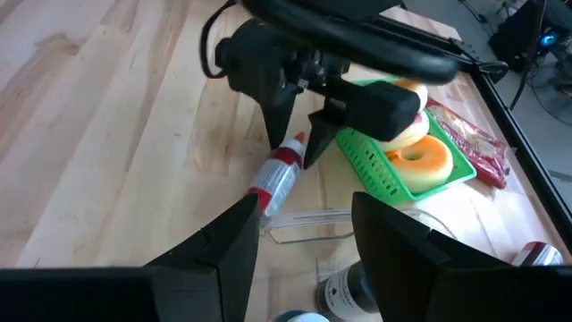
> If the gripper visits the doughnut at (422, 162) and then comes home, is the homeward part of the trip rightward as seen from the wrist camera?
no
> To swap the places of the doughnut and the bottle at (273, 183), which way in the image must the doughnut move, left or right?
left
